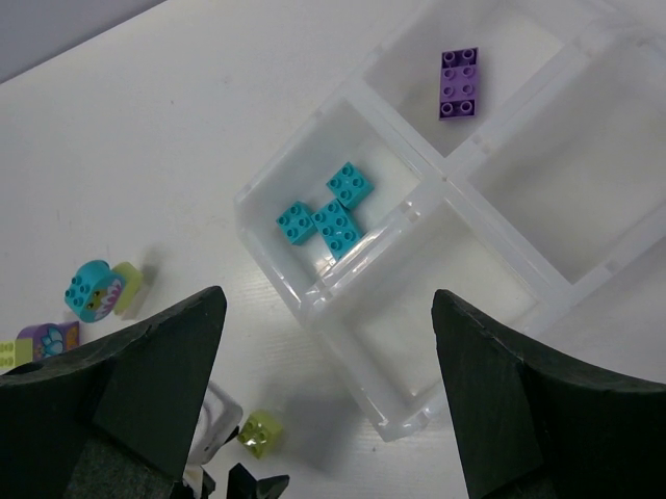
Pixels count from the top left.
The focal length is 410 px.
Input: Cropping in from just one edge, from which edge, bottom or top, would the cyan-topped brick located at 348,184 survive longer than the long purple lego located at 459,82?
Options: top | bottom
Output: top
Input: If the camera image were flipped horizontally, on which side of the long purple lego located at 459,82 would the lime green brick located at 260,434 appear, right or left?
Options: left | right
Output: right
Input: To widen the gap between the cyan-topped brick located at 348,184 and the long purple lego located at 459,82 by moving only the long purple lego located at 459,82, should it be shoved left or right in the image?
Options: left | right
Output: right
Input: Going from the top of the image toward the bottom, which do you get to later: the long purple lego located at 459,82 or the lime green brick located at 260,434?
Options: the long purple lego | the lime green brick
Output: the lime green brick
